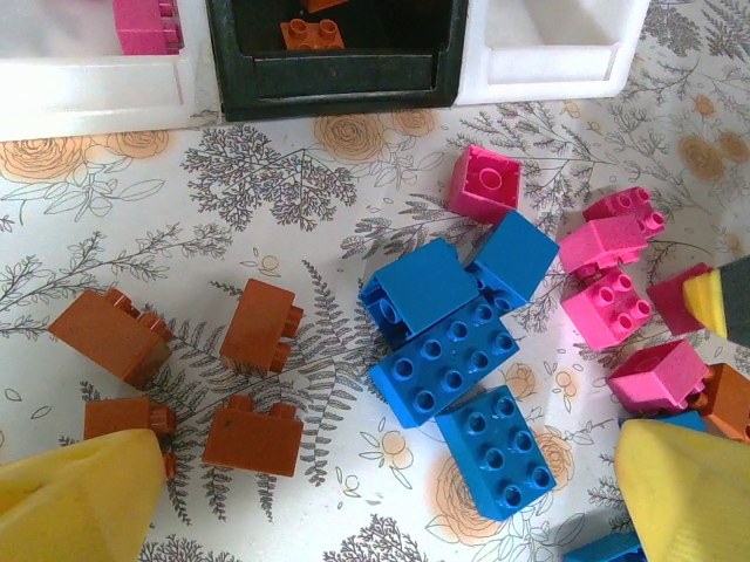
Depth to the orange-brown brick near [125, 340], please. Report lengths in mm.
Roughly 159 mm
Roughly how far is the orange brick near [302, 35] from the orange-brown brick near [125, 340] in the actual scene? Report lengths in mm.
Roughly 174 mm
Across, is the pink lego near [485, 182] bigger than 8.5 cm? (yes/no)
No
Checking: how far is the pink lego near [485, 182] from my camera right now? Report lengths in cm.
Roughly 24.5 cm
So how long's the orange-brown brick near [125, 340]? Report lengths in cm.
Roughly 3.9 cm
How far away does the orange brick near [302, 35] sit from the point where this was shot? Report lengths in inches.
Roughly 9.3 in
